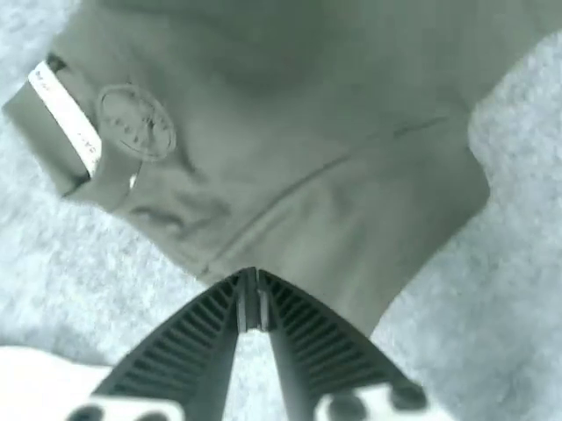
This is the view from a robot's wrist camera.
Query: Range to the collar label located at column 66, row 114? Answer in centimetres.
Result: That's 17.5cm.
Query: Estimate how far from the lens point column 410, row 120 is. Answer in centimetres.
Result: 18.7cm or so.
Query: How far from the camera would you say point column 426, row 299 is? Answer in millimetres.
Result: It's 218mm away.
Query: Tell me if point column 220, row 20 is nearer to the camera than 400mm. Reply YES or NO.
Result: YES
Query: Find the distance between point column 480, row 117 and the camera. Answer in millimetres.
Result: Roughly 185mm from the viewpoint.
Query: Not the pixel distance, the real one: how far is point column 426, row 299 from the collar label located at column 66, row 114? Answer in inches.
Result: Roughly 7.9in.
